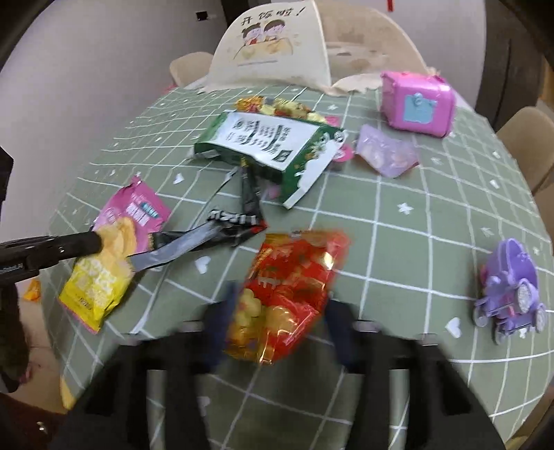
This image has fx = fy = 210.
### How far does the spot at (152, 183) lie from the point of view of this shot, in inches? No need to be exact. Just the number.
9

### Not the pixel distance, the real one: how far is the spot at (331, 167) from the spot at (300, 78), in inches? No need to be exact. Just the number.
11

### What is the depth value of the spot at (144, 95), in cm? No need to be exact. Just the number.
148

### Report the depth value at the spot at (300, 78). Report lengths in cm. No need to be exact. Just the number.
34

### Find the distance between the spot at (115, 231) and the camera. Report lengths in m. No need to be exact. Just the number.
0.15

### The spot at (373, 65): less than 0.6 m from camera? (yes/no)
yes

